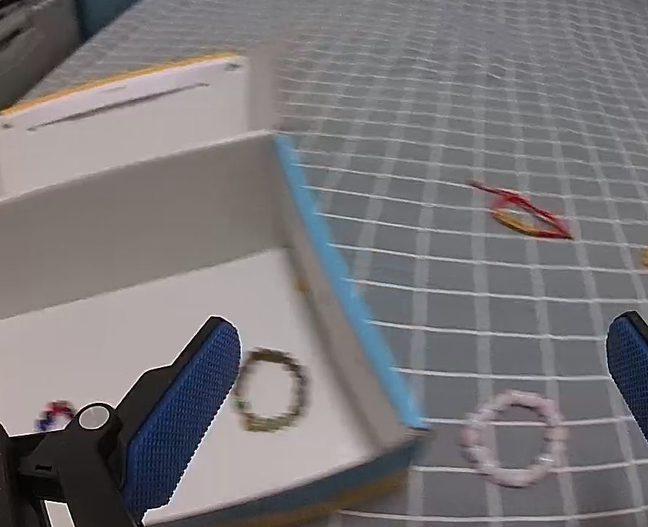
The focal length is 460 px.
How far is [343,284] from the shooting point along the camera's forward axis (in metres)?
0.23

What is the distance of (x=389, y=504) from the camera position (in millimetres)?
257

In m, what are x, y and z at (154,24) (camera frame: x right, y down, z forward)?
(-0.386, -0.478, 0.829)

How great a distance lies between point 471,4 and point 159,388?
3.295 ft

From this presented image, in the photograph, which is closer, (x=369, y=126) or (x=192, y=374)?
(x=192, y=374)

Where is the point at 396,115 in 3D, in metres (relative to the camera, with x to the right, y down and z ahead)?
(0.090, -0.189, 0.557)

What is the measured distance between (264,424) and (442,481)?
0.398ft

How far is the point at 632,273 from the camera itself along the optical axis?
0.35 metres

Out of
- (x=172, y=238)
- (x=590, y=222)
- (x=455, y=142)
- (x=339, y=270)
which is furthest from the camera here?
(x=455, y=142)

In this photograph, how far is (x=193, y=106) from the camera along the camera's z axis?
500mm

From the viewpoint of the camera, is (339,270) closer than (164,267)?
Yes

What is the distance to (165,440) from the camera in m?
0.08

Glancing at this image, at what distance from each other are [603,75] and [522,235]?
0.49 m

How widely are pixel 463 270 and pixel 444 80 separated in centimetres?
38.2

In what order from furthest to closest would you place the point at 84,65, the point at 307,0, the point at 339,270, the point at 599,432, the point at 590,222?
1. the point at 307,0
2. the point at 84,65
3. the point at 590,222
4. the point at 599,432
5. the point at 339,270

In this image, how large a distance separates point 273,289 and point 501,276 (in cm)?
18.9

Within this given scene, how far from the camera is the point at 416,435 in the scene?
179 mm

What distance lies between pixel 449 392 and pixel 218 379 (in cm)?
23.5

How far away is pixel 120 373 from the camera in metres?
0.32

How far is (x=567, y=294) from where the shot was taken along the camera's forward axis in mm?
343

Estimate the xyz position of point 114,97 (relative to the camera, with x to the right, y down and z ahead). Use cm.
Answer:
(-25.7, -18.1, 47.5)

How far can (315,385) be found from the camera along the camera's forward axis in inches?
12.44
